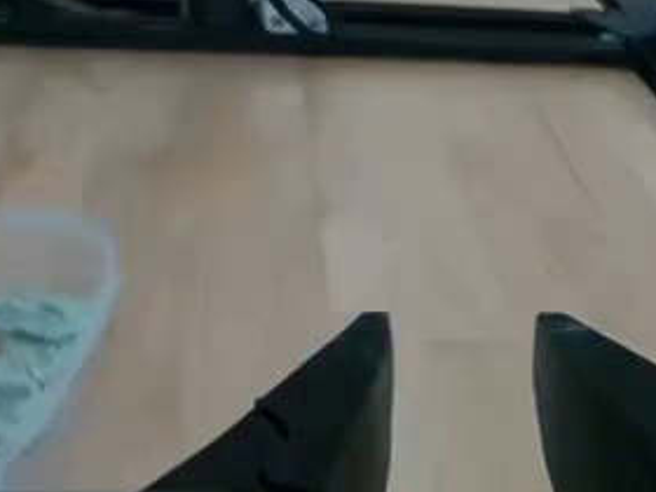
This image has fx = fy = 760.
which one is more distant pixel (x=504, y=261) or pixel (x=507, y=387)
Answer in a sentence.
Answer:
Pixel (x=504, y=261) is the farther one.
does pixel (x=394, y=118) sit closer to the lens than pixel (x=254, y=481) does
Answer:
No
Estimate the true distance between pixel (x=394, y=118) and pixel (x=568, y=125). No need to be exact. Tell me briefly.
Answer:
~13 cm
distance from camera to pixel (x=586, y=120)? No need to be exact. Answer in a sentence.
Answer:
It's about 57 cm away.
